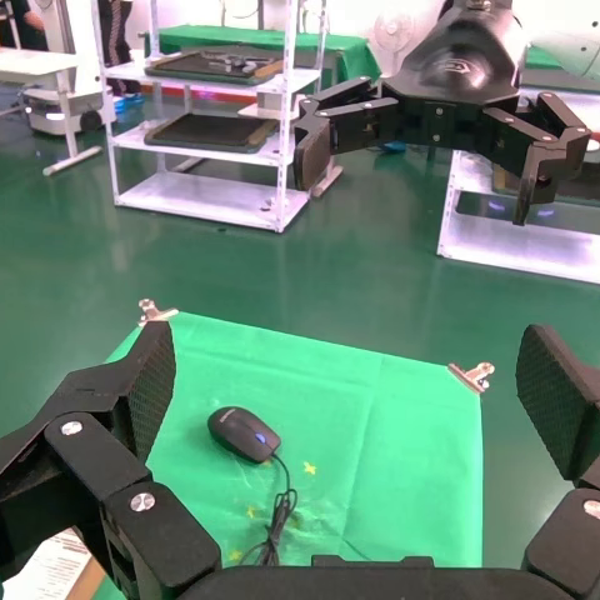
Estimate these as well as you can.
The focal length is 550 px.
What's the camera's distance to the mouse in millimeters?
726 millimeters.
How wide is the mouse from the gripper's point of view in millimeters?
57 millimeters.
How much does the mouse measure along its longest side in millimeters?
100 millimeters.
